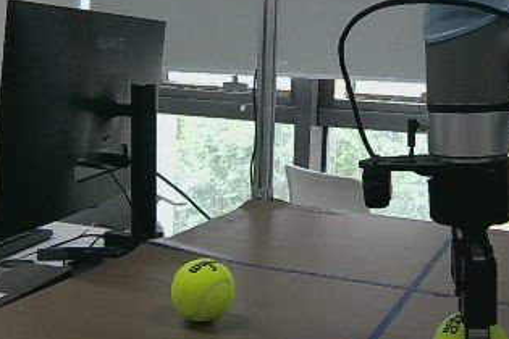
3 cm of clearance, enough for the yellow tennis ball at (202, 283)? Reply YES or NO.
NO
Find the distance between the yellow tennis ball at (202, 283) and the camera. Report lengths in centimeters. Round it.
79 cm
